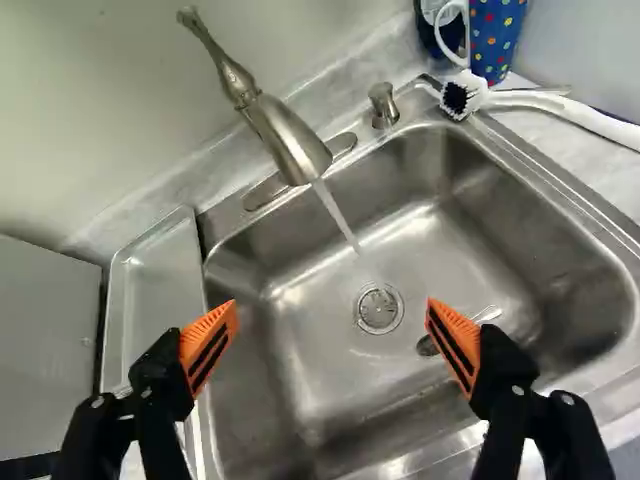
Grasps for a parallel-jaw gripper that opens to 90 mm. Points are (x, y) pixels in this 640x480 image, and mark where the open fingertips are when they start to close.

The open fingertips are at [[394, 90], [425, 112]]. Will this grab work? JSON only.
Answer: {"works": false, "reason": "slips"}

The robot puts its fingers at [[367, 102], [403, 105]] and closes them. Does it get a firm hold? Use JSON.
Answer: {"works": true}

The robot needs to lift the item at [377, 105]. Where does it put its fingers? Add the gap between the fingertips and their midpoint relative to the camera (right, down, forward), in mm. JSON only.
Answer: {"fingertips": [[366, 111], [400, 100]], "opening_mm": 62, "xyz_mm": [96, -256, 425]}

